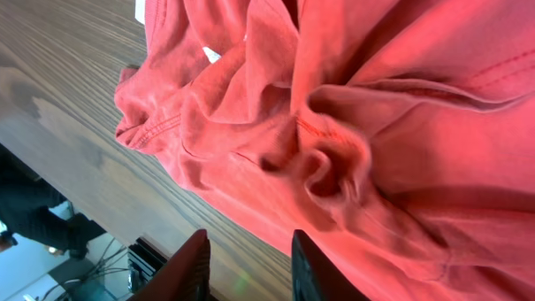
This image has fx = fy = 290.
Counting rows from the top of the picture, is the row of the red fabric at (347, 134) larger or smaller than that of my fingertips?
Smaller.
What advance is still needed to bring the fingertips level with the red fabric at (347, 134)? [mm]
60 millimetres.
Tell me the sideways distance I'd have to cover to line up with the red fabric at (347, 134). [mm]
Right: 48 millimetres.
